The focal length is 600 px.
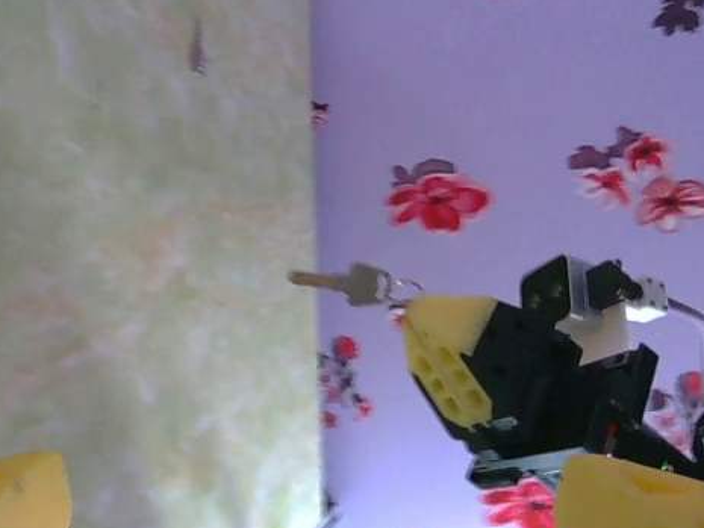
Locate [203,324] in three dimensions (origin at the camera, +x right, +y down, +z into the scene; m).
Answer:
(-0.115, 0.047, 0.453)

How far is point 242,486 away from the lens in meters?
0.506

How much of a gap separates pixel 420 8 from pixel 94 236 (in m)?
0.516

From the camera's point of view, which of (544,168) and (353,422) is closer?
(544,168)

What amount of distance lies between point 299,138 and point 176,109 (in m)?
0.239

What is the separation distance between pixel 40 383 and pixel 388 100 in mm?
532

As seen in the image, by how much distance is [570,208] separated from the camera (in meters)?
0.664

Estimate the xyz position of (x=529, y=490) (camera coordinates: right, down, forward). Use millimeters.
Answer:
(196, 253, 678)

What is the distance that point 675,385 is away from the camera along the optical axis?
0.641 metres

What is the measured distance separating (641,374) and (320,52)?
0.583 meters

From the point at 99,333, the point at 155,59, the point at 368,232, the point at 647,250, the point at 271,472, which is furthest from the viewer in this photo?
the point at 368,232

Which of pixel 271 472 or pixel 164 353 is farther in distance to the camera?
pixel 271 472

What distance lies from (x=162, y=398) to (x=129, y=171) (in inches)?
6.09

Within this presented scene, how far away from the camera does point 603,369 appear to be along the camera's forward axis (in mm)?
283

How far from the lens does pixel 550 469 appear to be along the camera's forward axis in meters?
0.275

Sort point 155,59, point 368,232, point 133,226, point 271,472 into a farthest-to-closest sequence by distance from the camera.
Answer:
point 368,232 > point 271,472 > point 155,59 > point 133,226

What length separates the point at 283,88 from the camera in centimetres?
61.6

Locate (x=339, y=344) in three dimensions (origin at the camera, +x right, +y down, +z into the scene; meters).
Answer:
(-0.016, 0.098, 0.733)

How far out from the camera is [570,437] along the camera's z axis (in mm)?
259

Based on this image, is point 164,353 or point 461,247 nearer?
point 164,353

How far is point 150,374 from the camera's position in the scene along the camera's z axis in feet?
1.267

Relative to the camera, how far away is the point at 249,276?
1.735 feet

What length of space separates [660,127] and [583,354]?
412 millimetres
